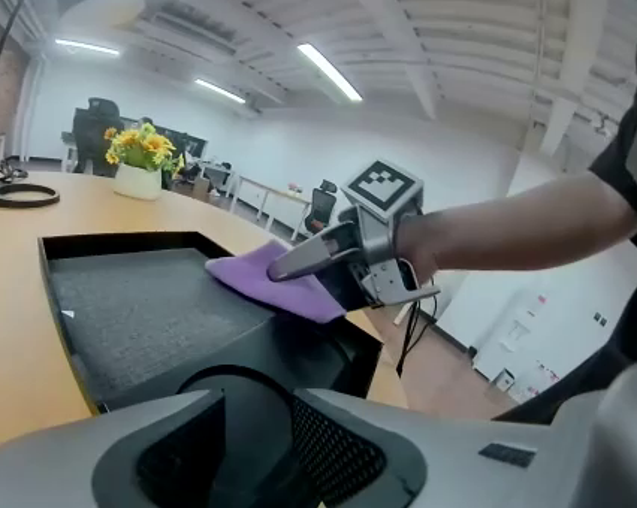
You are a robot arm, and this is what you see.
In terms of depth, which comes first from the camera: the point at (205, 130) or the point at (165, 404)?
The point at (165, 404).
In terms of depth, which comes first from the camera: the point at (316, 112) or the point at (417, 351)?
The point at (417, 351).
In terms of depth, which comes first from the camera: the point at (109, 310) or the point at (371, 423)?
The point at (371, 423).
camera to the point at (383, 106) distance pls
Round it.
12 feet.
